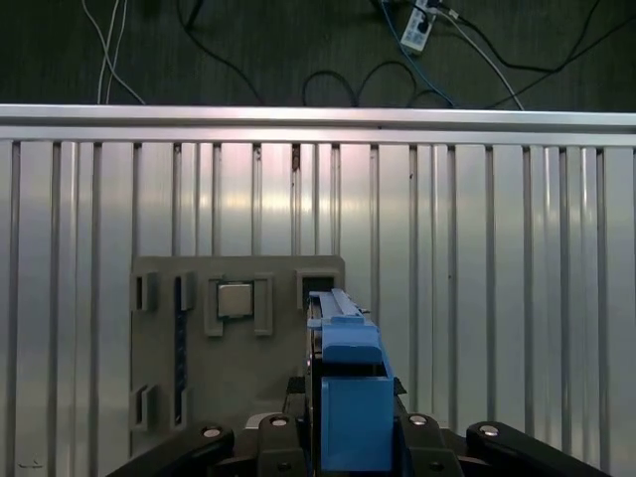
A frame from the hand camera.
**Question:** Is the tray at column 160, row 339 nearer the camera than the disk at column 343, row 382, or is it the reverse?
(A) the tray
(B) the disk
**Answer:** B

**Question:** Report the point-to-point distance between the disk at column 343, row 382 and the tray at column 160, row 339.
(A) 52.1 cm
(B) 31.7 cm
(C) 85.8 cm
(D) 141.1 cm
**Answer:** B

**Question:** Along the viewing direction, how far away is the small chip at column 236, row 299?
(A) 37.7 cm
(B) 68.1 cm
**Answer:** A

**Question:** Give me the range from the camera to the spot at column 133, row 246.
(A) 58.5 cm
(B) 17.9 cm
(C) 39.4 cm
(D) 26.5 cm
**Answer:** C

**Question:** I'd like the distance from the camera to the spot at column 271, row 335.
(A) 18.2 cm
(B) 38.4 cm
**Answer:** B

**Question:** Could you figure out which of the spot at column 168, row 47 and the spot at column 579, row 226 is farther away?
(A) the spot at column 579, row 226
(B) the spot at column 168, row 47
**Answer:** B

**Question:** Depth of the spot at column 237, row 236 from the viewer?
(A) 39.6 cm
(B) 18.6 cm
**Answer:** A

**Question:** Quick one: depth of the spot at column 272, row 215?
(A) 28.2 cm
(B) 39.8 cm
**Answer:** B

